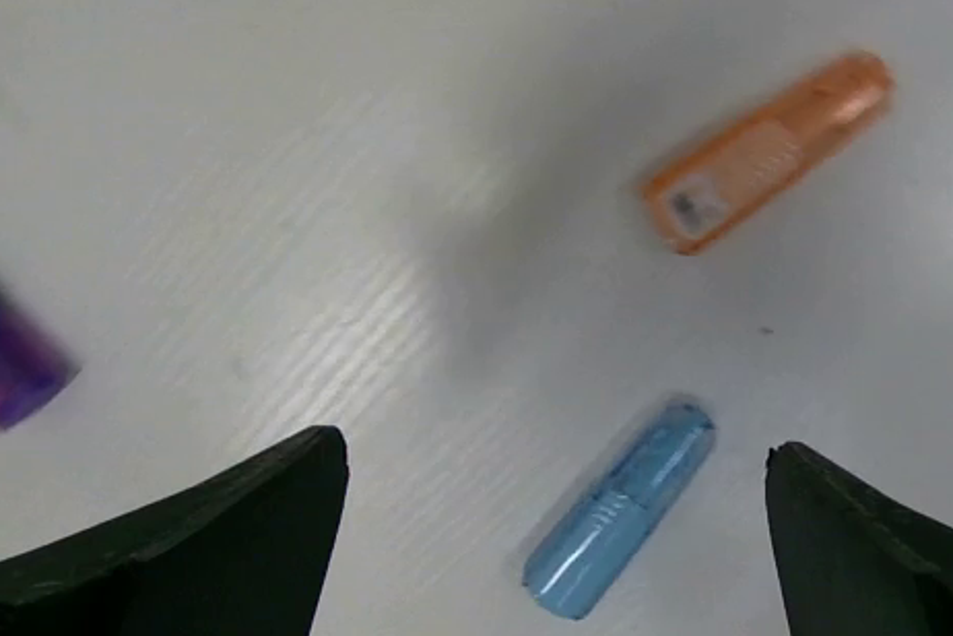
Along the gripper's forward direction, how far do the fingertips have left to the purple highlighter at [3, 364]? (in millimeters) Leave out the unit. 72
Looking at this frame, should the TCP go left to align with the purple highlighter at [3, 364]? yep
